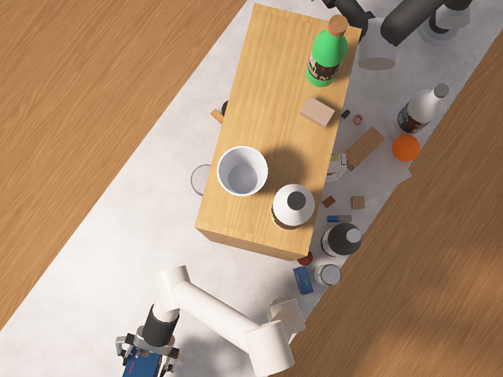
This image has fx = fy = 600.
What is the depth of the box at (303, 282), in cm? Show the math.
True size: about 6.8 cm
Edges: (299, 267), (307, 294)
Size in pixels = sqrt((307 - 299)^2 + (294 - 267)^2) = 28 px
Depth = focal length * true size / size in pixels = 600 * 6.8 / 28 = 145.7 cm
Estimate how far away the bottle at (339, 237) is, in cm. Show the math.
True size: about 7.1 cm
Edges: (334, 226), (348, 253)
Size in pixels = sqrt((348 - 334)^2 + (253 - 226)^2) = 30 px
Depth = focal length * true size / size in pixels = 600 * 7.1 / 30 = 142.0 cm
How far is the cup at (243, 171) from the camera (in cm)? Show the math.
True size: about 8.9 cm
Edges: (217, 171), (267, 171)
Size in pixels = 267 - 217 = 50 px
Depth = focal length * true size / size in pixels = 600 * 8.9 / 50 = 106.8 cm
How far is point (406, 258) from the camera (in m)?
2.220
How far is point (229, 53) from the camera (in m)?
1.670
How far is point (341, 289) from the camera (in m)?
2.203
